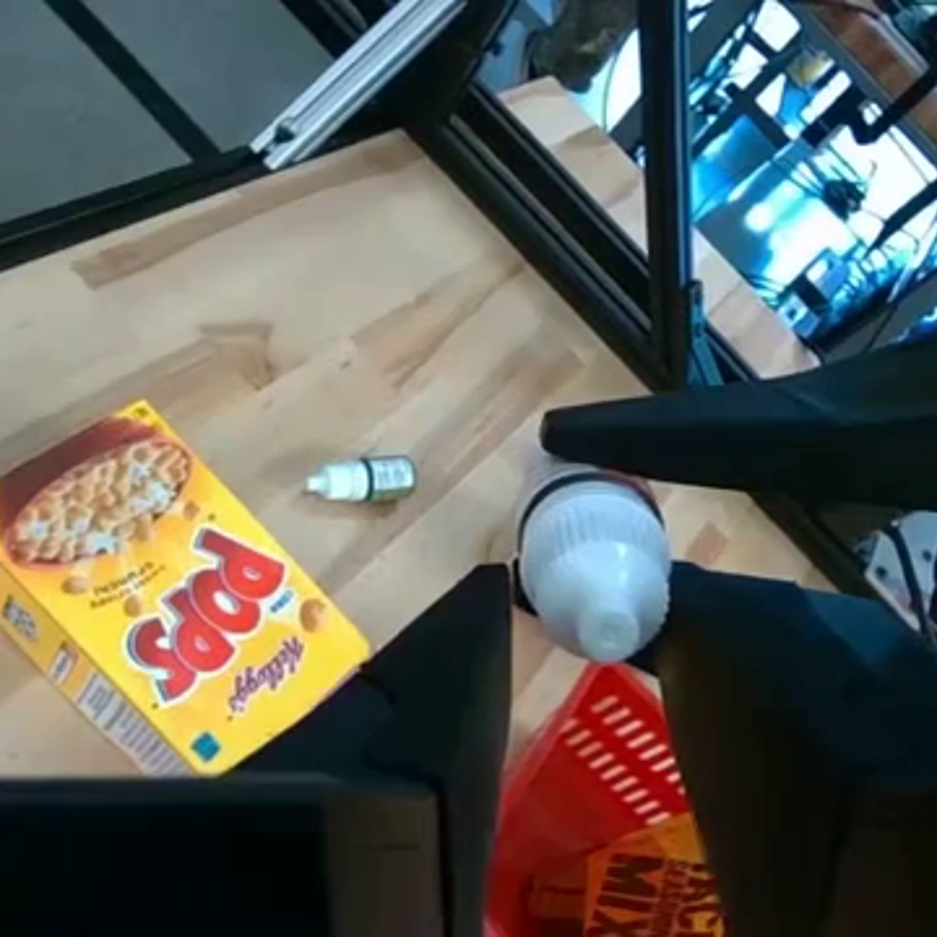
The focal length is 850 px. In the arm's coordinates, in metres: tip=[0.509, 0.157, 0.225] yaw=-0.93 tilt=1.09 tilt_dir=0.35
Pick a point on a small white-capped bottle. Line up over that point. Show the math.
Small white-capped bottle: at (594, 560)
Going straight down, the gripper lands at: (208, 899)
Offset right in the image ≈ -0.011 m (measured parallel to the ground, though from here the point appears right of the landing spot)
Offset up in the image ≈ -0.005 m (measured parallel to the ground, though from here the point appears above the landing spot)
Image right, in the arm's axes = (cos(yaw), sin(yaw)) = (cos(-0.93), sin(-0.93)) = (0.598, -0.802)
Image up, in the arm's axes = (-sin(yaw), cos(yaw)) = (0.802, 0.598)
Move = offset right × image right + offset up × image up = -0.011 × (0.598, -0.802) + (-0.005) × (0.802, 0.598) = (-0.011, 0.006) m
Goal = tip + move = (0.509, 0.157) + (-0.011, 0.006) = (0.498, 0.163) m
Distance to move = √((-0.011)² + 0.006²) = 0.013 m
Lined up to begin with (within 0.02 m)? 0.013 < 0.02, so yes
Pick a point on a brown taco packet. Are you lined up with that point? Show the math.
Brown taco packet: at (607, 899)
Going straight down, the gripper lands at: (208, 899)
Offset right in the image ≈ 0.130 m
Offset up in the image ≈ 0.007 m
Image right, in the arm's axes = (cos(yaw), sin(yaw)) = (cos(-0.93), sin(-0.93)) = (0.598, -0.802)
Image up, in the arm's axes = (-sin(yaw), cos(yaw)) = (0.802, 0.598)
Move = offset right × image right + offset up × image up = 0.130 × (0.598, -0.802) + 0.007 × (0.802, 0.598) = (0.083, -0.100) m
Goal = tip + move = (0.509, 0.157) + (0.083, -0.100) = (0.592, 0.057) m
Distance to move = √(0.083² + (-0.100)²) = 0.130 m
Lined up (within 0.02 m)? 0.130 ≥ 0.02, so no
